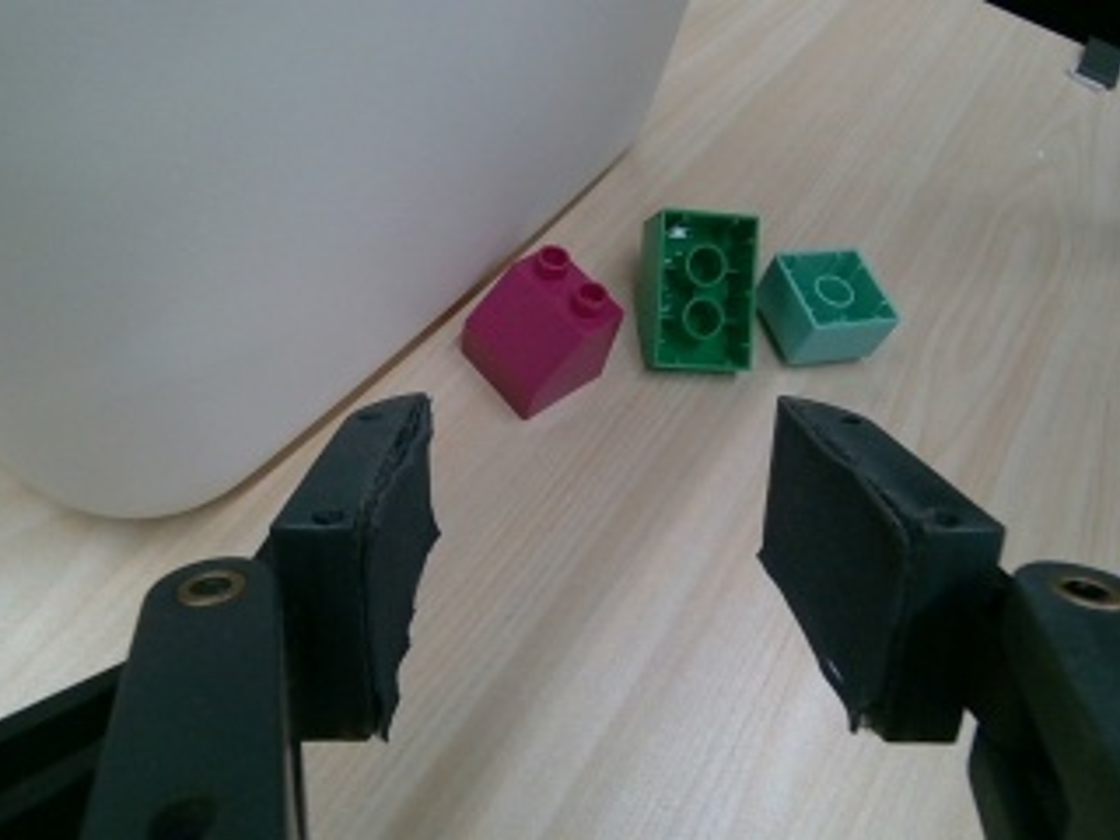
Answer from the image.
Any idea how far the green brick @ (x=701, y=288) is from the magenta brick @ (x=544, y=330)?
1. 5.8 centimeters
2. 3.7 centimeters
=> 1. 5.8 centimeters
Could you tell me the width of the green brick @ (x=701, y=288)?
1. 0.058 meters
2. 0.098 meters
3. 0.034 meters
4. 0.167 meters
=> 3. 0.034 meters
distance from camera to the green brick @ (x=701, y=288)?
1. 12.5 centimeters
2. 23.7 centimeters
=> 2. 23.7 centimeters
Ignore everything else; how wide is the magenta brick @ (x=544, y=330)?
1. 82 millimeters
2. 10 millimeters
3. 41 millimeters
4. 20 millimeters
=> 3. 41 millimeters
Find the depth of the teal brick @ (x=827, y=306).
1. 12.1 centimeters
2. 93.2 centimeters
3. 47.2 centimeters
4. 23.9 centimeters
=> 4. 23.9 centimeters
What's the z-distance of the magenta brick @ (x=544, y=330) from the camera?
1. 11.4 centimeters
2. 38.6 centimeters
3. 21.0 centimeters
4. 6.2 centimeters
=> 3. 21.0 centimeters
